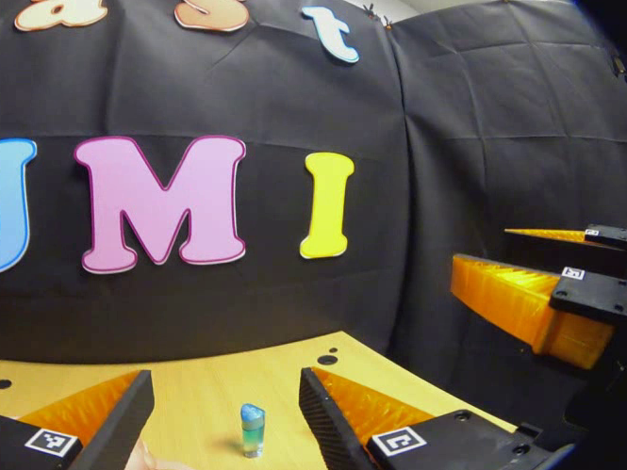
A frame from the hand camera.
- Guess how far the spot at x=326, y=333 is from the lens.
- 819 millimetres
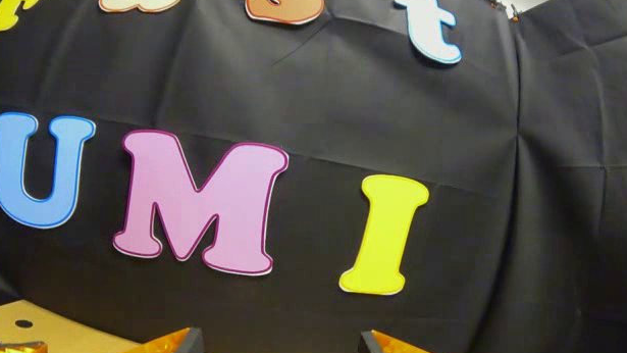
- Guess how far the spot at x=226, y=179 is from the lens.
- 650 millimetres
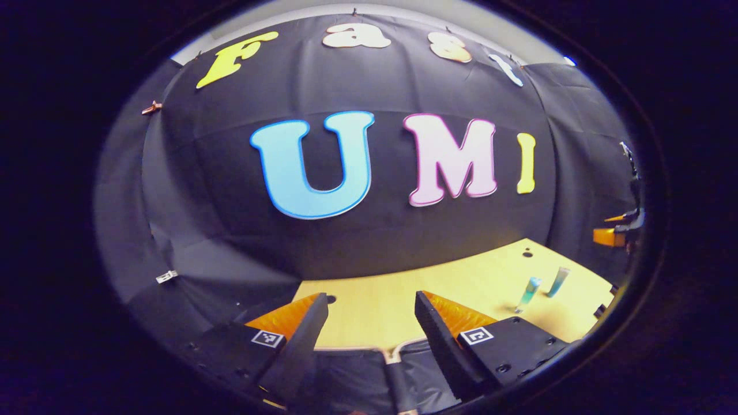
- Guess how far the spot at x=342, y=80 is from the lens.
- 394 millimetres
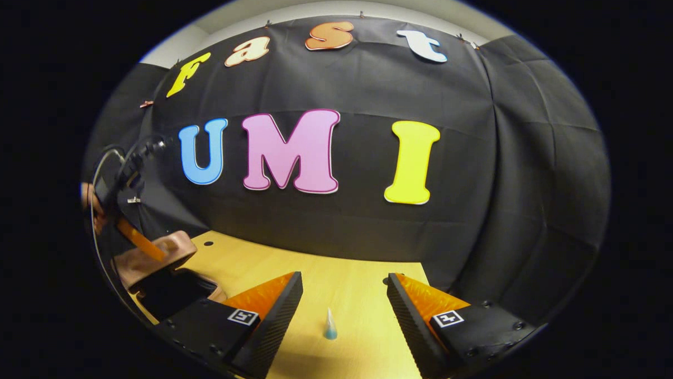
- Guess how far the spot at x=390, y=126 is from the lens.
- 515 millimetres
